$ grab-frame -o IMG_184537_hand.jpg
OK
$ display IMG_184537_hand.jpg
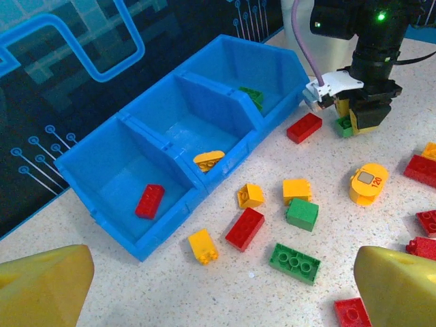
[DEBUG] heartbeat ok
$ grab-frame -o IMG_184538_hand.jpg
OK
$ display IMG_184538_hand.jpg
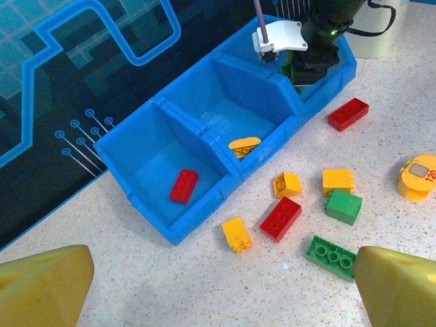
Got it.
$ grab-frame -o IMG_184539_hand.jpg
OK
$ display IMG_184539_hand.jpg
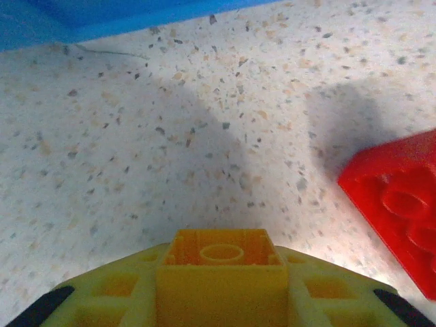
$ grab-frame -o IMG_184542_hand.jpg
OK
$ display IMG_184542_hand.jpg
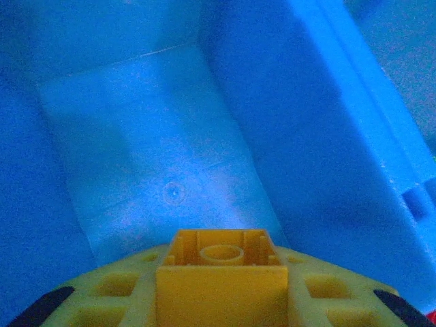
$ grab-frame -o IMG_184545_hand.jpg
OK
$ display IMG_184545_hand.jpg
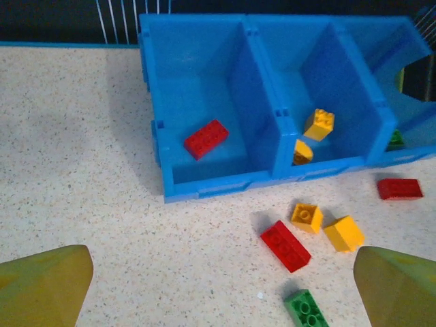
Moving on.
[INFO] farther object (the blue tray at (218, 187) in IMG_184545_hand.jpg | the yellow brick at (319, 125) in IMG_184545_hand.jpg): yellow brick
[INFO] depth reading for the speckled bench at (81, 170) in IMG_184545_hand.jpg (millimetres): 364
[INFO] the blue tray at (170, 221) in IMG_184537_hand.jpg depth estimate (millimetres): 418
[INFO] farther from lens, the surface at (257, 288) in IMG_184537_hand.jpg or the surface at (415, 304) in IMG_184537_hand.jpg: surface at (257, 288) in IMG_184537_hand.jpg
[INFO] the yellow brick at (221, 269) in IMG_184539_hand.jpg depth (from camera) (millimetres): 64
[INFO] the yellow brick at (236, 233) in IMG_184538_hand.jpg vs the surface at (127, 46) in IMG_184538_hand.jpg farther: surface at (127, 46) in IMG_184538_hand.jpg
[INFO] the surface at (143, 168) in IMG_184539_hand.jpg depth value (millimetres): 105
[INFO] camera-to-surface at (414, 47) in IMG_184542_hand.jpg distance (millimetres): 212
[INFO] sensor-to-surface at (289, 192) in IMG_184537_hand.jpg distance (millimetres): 418
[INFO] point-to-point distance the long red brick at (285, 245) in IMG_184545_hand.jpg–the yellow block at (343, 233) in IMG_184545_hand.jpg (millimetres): 87
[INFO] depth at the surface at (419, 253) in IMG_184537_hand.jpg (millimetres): 323
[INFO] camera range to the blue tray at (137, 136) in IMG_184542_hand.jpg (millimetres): 191
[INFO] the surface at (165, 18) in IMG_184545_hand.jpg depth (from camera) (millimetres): 352
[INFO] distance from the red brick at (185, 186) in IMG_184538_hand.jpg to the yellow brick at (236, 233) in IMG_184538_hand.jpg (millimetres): 141
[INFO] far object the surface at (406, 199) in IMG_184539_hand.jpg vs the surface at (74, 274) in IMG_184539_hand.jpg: surface at (74, 274) in IMG_184539_hand.jpg
